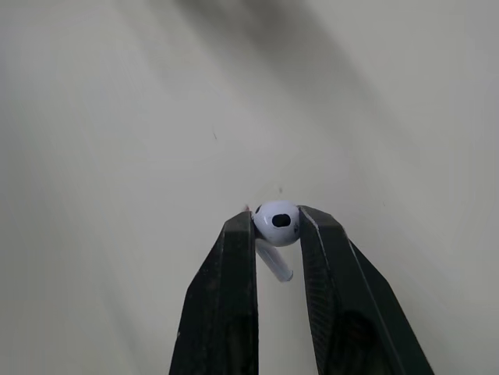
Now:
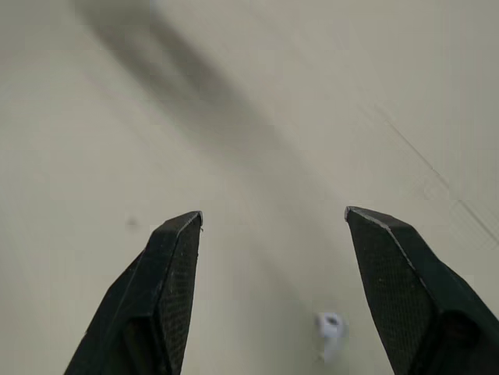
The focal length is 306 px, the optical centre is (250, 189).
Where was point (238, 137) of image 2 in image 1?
[380, 95]
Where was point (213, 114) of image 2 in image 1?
[345, 57]
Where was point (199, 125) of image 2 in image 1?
[325, 71]
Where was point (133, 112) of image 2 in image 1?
[235, 43]
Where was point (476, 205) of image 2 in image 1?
out of view
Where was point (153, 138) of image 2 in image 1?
[261, 83]
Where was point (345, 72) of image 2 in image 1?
out of view
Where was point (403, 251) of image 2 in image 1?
on the gripper
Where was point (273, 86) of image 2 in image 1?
[435, 23]
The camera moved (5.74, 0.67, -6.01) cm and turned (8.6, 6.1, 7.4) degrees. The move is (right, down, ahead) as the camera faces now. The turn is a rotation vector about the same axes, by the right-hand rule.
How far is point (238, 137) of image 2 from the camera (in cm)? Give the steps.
In image 1: (380, 95)
Lens distortion: small
Corrected for the turn = (380, 95) rotated by (-8.6, -6.1, -7.4) degrees = (330, 133)
Disparity in x = 330 - 238 = 92 px
Pixels from centre = 330 - 250 = 80 px
Depth = (focal length × move right - pixels from centre × move ahead) / disparity = (306 × 5.74 - 80 × (-6.01)) / 92 = (1756.44 - (-480.8)) / 92 = 2237.24 / 92 = 24.3 cm
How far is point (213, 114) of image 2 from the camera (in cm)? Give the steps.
In image 1: (345, 57)
Lens distortion: small
Corrected for the turn = (345, 57) rotated by (-8.6, -6.1, -7.4) degrees = (293, 103)
Disparity in x = 293 - 213 = 80 px
Pixels from centre = 293 - 250 = 43 px
Depth = (focal length × move right - pixels from centre × move ahead) / disparity = (306 × 5.74 - 43 × (-6.01)) / 80 = (1756.44 - (-258.43)) / 80 = 2014.87 / 80 = 25.2 cm
